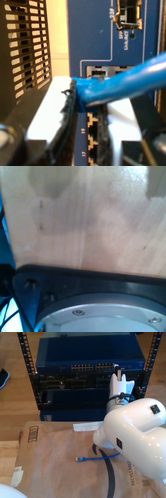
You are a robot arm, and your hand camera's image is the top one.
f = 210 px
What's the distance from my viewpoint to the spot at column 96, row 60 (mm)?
121 millimetres
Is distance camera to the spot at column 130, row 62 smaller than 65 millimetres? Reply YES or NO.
NO
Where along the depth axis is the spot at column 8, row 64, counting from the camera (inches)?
14.6 inches
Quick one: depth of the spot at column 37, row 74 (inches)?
19.7 inches
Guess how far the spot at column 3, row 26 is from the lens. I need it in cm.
35.2 centimetres
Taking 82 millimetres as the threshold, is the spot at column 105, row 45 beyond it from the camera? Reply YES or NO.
YES
